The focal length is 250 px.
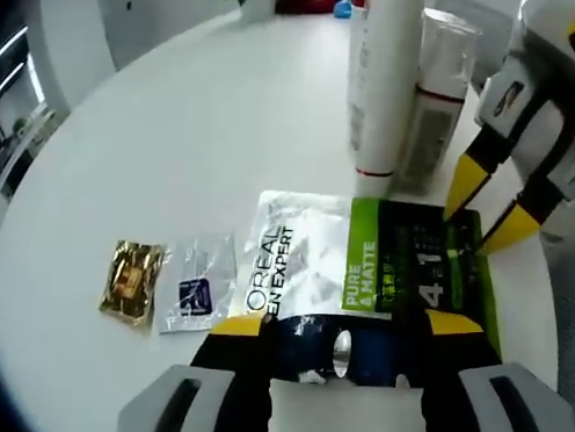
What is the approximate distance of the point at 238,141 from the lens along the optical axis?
229 millimetres

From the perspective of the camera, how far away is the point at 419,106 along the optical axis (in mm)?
104

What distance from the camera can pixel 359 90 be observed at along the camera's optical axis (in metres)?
0.102

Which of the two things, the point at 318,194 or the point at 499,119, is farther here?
the point at 318,194

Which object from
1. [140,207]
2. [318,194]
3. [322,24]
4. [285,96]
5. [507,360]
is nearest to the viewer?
[507,360]

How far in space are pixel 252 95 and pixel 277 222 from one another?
200mm

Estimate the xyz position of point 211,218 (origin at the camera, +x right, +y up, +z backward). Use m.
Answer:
(-0.057, -0.002, -0.178)

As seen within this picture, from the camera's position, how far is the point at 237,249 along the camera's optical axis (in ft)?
0.524

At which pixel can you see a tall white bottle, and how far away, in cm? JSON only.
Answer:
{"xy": [390, 51], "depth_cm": 7.5}

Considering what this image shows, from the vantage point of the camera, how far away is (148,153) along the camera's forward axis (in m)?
0.250

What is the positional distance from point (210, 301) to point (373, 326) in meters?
0.097

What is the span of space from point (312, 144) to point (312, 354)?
165 mm

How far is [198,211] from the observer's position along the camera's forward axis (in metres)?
0.184

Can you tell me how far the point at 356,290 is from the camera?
0.420ft

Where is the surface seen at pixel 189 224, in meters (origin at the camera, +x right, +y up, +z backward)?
(-0.076, -0.007, -0.179)

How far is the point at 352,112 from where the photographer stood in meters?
0.120

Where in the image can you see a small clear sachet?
(196, 295)

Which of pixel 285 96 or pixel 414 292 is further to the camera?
pixel 285 96

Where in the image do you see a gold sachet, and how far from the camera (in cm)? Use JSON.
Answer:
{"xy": [132, 280], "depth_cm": 15.8}

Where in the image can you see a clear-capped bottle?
(436, 98)

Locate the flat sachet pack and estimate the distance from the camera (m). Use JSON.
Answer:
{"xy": [372, 266], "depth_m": 0.134}
